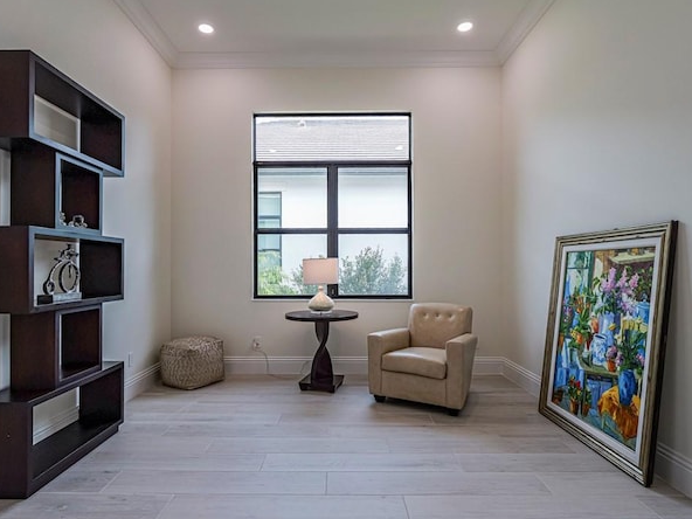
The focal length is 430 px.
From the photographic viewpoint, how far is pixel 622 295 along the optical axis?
8.33 feet

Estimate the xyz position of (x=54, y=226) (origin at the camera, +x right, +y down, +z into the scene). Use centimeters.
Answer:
(-152, -17, 224)

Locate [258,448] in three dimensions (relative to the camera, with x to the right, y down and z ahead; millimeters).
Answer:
(-536, 1162, 2641)

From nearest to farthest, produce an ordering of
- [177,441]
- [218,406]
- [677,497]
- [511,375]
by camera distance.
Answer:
[677,497] → [177,441] → [218,406] → [511,375]

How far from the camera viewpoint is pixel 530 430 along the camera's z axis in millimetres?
2938

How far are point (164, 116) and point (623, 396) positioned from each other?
14.6 ft

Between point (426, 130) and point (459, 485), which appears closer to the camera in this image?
point (459, 485)

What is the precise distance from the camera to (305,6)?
12.0 ft

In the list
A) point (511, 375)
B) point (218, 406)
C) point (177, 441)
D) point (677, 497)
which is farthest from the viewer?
point (511, 375)

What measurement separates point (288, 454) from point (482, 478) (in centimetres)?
110

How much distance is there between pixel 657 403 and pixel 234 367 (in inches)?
140

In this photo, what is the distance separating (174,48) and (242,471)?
3.96 metres

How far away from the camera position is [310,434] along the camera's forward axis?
113 inches

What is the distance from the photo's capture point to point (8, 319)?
226cm

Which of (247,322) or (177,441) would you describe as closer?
(177,441)

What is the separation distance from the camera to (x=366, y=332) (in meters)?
4.50

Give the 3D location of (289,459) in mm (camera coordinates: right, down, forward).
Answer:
(-327, 1154, 2472)

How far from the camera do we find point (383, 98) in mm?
4535

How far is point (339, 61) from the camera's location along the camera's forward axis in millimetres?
4483

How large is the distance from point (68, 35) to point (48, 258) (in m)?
1.48

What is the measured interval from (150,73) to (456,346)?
3.63m

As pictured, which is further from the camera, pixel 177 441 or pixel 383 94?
pixel 383 94

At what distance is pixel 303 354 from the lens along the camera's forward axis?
4.50 metres
